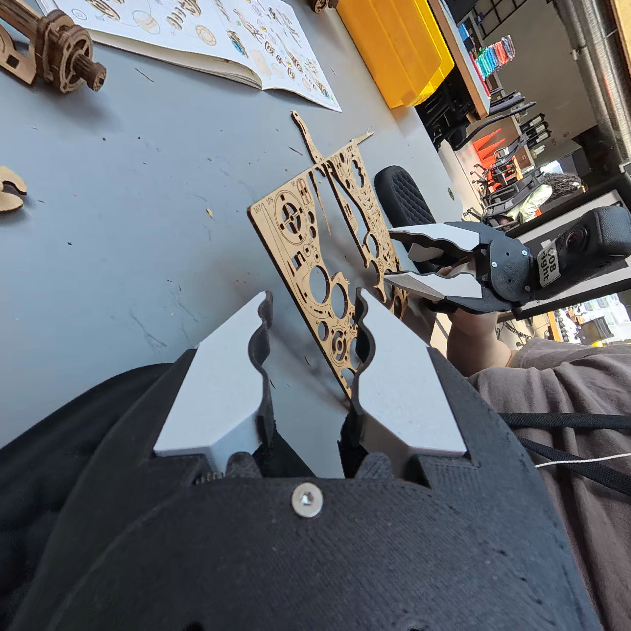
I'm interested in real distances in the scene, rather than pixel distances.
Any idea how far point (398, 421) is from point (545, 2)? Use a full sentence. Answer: Taking depth into account, point (398, 421) and point (545, 2) are 8268 millimeters apart.
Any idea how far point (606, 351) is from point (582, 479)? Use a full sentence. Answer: Taking depth into account, point (606, 351) and point (582, 479) are 198 millimeters apart.
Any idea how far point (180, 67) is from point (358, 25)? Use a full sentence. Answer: Taking depth into account, point (180, 67) and point (358, 25) are 449 millimeters apart.
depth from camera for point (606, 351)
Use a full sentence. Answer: The camera is separated from point (606, 351) by 332 millimeters.
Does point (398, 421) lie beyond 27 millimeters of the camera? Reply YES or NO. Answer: YES
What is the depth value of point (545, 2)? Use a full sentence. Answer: The camera's distance to point (545, 2) comes out to 4672 millimeters.
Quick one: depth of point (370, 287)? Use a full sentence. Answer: Looking through the camera, point (370, 287) is about 282 millimeters away.
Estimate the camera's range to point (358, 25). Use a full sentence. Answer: The depth at point (358, 25) is 456 millimeters.
